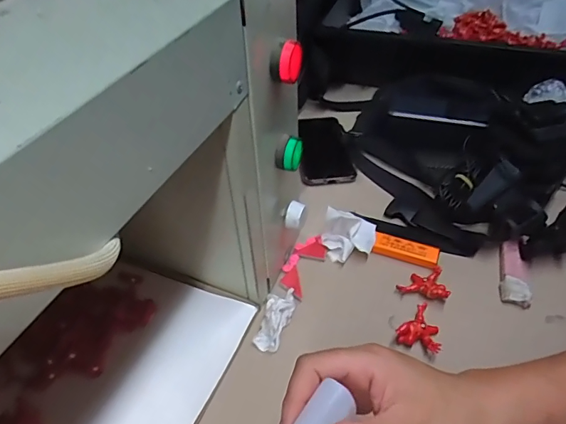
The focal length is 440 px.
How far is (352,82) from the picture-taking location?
2.269 feet

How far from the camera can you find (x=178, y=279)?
0.425m

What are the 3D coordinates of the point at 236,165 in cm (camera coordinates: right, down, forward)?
(-3.1, -3.2, 30.0)

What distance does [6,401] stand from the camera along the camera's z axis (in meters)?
0.345

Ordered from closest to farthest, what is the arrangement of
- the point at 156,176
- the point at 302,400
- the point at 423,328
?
the point at 156,176 < the point at 302,400 < the point at 423,328

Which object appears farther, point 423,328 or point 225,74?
point 423,328

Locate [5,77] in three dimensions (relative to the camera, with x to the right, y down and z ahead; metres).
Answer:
(-0.106, -0.051, 0.173)

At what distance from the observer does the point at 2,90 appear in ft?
0.542

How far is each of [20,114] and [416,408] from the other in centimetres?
23.9

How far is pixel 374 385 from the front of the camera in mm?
252

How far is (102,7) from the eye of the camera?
0.223 m

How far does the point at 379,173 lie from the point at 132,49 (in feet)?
1.320

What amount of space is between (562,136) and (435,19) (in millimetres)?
377

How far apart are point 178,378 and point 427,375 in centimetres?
20.9

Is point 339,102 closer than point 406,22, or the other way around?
point 339,102

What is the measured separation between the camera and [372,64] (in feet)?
2.097

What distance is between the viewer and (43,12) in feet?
0.717

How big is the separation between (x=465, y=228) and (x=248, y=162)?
0.932 ft

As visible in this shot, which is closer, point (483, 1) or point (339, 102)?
point (339, 102)

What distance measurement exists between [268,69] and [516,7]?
0.711m

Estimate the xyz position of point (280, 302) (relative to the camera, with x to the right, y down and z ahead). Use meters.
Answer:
(-0.002, 0.082, 0.395)

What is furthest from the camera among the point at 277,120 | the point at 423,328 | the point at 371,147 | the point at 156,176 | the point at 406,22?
the point at 406,22

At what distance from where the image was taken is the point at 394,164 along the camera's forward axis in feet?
1.824
